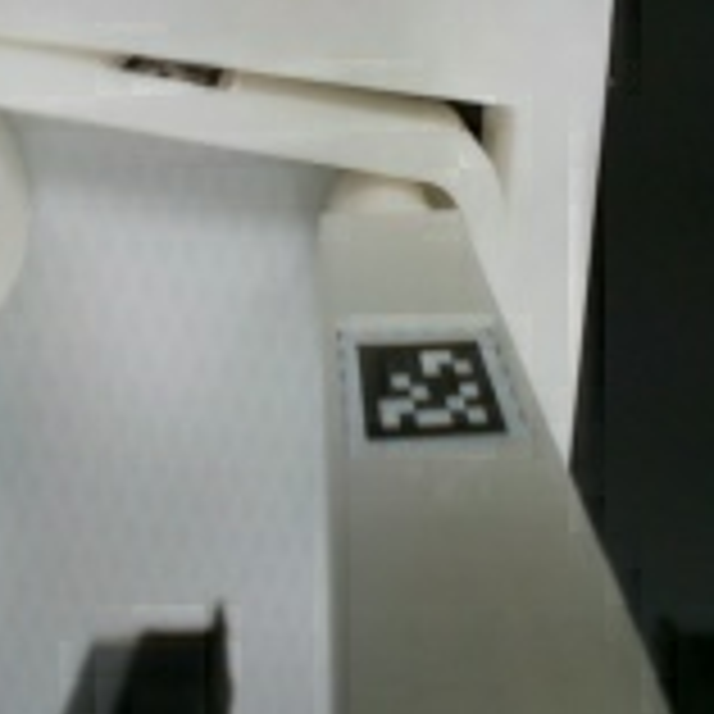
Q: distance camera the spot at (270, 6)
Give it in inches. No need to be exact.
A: I'd say 6 in.
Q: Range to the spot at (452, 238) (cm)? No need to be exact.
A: Approximately 15 cm.
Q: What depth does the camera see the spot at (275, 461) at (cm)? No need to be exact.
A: 20 cm.
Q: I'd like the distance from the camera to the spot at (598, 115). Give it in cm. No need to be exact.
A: I'd say 16 cm.
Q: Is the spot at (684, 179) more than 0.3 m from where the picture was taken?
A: no
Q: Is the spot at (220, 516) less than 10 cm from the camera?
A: no
